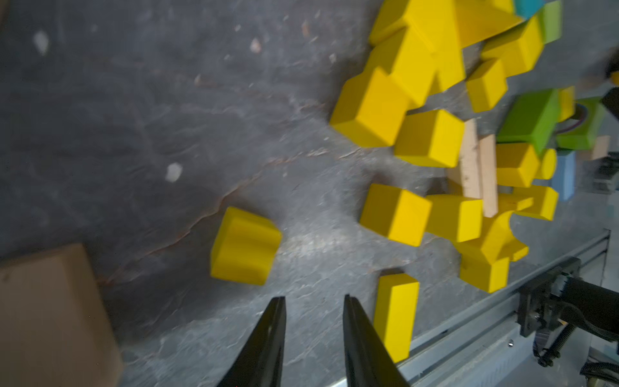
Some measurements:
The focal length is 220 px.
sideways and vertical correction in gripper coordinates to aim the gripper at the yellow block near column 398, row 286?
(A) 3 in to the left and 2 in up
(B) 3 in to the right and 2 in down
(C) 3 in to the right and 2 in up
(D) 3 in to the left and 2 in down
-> B
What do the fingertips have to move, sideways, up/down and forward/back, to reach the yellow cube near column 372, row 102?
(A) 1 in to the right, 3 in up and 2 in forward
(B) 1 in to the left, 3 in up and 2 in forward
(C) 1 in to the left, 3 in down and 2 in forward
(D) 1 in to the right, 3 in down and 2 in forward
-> A
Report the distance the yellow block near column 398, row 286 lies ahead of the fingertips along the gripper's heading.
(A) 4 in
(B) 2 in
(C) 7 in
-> B
